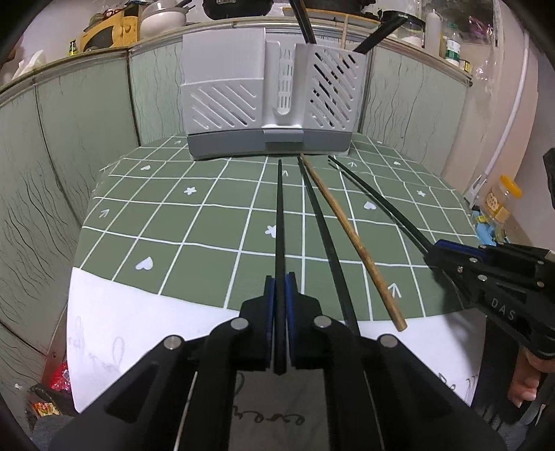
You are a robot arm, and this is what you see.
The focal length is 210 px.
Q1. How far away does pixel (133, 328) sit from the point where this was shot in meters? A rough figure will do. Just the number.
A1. 0.10

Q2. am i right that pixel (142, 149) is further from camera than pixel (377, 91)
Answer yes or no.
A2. No.

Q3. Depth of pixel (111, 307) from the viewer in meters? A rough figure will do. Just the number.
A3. 0.11

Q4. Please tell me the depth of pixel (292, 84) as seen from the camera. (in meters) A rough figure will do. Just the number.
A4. 0.22

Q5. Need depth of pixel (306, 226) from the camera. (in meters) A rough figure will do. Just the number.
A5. 0.18

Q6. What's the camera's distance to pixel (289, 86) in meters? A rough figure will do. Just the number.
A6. 0.22

